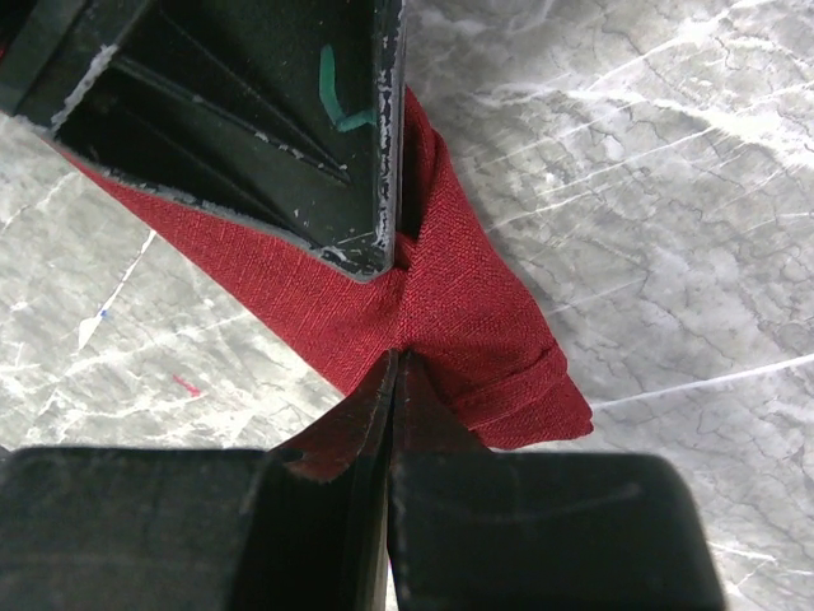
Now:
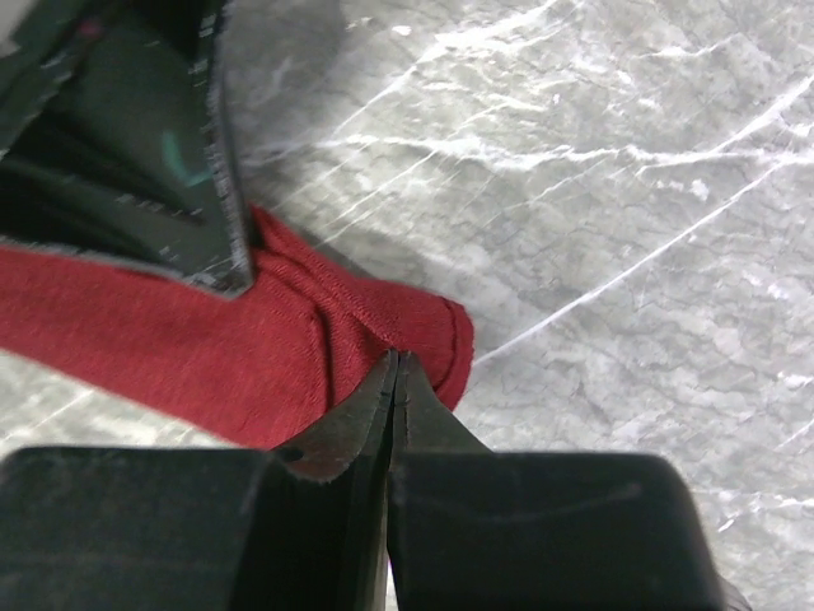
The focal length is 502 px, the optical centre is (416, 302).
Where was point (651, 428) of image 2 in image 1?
out of view
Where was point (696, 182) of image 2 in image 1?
out of view
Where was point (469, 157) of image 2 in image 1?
[759, 141]
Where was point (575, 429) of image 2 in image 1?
[772, 499]
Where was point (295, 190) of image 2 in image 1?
[529, 143]
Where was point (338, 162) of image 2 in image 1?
[590, 118]
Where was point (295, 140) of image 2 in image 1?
[547, 84]
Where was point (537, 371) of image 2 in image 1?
[749, 418]
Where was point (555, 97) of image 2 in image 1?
out of view
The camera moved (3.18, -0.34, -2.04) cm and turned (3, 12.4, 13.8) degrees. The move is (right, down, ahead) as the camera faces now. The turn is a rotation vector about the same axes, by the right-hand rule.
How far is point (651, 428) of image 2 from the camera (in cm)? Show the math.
Match in image 1: out of view, so can't triangulate
Depth ~ 22.5 cm
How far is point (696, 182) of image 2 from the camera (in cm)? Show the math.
Match in image 1: out of view, so can't triangulate
Depth ~ 18.4 cm
